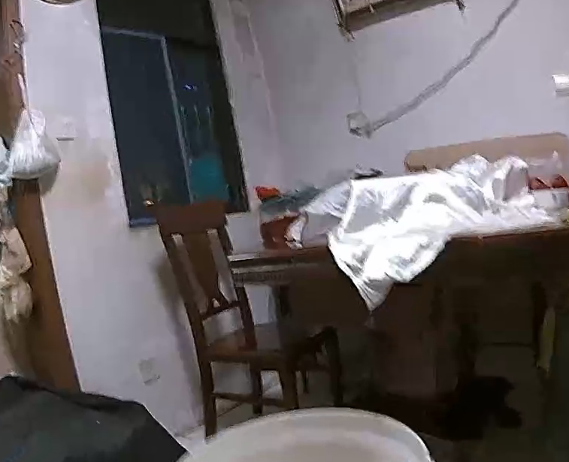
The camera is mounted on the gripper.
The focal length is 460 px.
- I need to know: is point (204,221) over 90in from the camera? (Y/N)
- N
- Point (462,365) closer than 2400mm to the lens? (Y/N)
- Y
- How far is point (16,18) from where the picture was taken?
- 144.6cm
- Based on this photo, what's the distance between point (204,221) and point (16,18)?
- 114.0cm
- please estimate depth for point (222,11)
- 247.1cm
